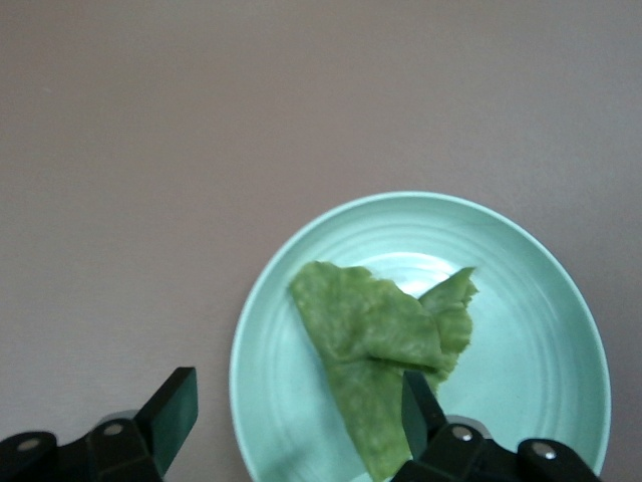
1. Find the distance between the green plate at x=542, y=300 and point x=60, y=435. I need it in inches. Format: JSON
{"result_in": 11.1}
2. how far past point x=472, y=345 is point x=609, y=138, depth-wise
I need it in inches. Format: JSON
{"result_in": 1.6}
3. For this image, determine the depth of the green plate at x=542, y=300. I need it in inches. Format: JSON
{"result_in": 8.8}
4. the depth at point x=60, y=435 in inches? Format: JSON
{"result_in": 8.5}
